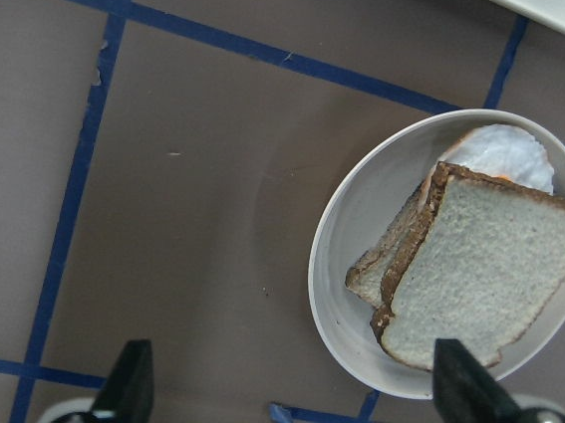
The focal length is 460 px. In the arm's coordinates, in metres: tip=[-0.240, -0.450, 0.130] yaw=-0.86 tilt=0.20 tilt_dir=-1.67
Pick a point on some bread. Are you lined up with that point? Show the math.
Bread: at (481, 261)
Going straight down, the gripper lands at: (240, 220)
Error right in the picture ≈ 0.144 m
Error up in the picture ≈ -0.021 m
Picture right, in the arm's axes = (cos(yaw), sin(yaw)) = (cos(-0.86), sin(-0.86)) = (0.652, -0.758)
Picture up, in the arm's axes = (-sin(yaw), cos(yaw)) = (0.758, 0.652)
Move = error right × picture right + error up × picture up = 0.144 × (0.652, -0.758) + (-0.021) × (0.758, 0.652) = (0.078, -0.123) m
Target = tip + move = (-0.240, -0.450) + (0.078, -0.123) = (-0.162, -0.573) m
Distance to move = √(0.078² + (-0.123)²) = 0.146 m
Lined up (within 0.02 m)? 0.146 ≥ 0.02, so no
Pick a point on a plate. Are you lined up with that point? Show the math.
Plate: at (366, 201)
Going straight down, the gripper lands at: (240, 220)
Error right in the picture ≈ 0.082 m
Error up in the picture ≈ 0.010 m
Picture right, in the arm's axes = (cos(yaw), sin(yaw)) = (cos(-0.86), sin(-0.86)) = (0.652, -0.758)
Picture up, in the arm's axes = (-sin(yaw), cos(yaw)) = (0.758, 0.652)
Move = error right × picture right + error up × picture up = 0.082 × (0.652, -0.758) + 0.010 × (0.758, 0.652) = (0.061, -0.056) m
Target = tip + move = (-0.240, -0.450) + (0.061, -0.056) = (-0.179, -0.506) m
Distance to move = √(0.061² + (-0.056)²) = 0.083 m
Lined up (within 0.02 m)? 0.083 ≥ 0.02, so no
